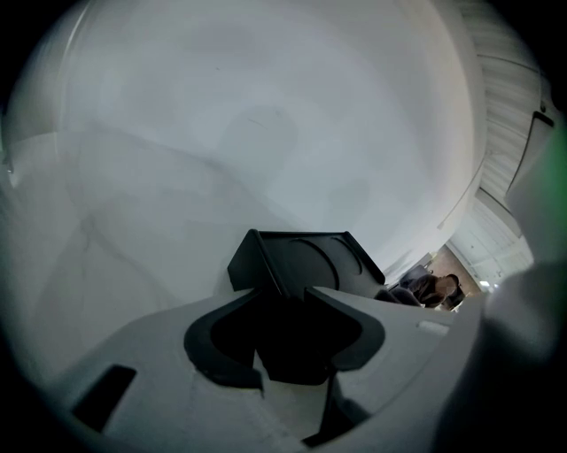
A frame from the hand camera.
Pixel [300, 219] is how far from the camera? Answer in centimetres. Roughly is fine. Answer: 52cm
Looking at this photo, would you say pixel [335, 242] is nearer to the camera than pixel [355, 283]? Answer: nope
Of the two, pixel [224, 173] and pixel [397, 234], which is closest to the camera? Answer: pixel [224, 173]
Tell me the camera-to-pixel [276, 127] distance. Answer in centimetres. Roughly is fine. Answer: 32cm
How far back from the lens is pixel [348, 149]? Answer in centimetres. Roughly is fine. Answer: 38cm
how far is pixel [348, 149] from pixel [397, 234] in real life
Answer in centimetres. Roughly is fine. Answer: 72cm
